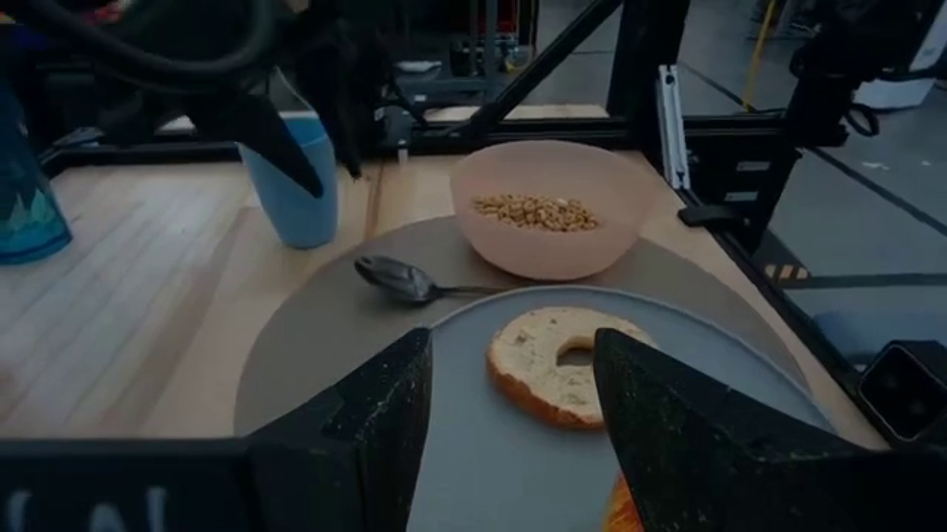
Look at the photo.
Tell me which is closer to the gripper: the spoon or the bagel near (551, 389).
the bagel
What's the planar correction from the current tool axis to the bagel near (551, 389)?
0.033 m to the right, 0.106 m down
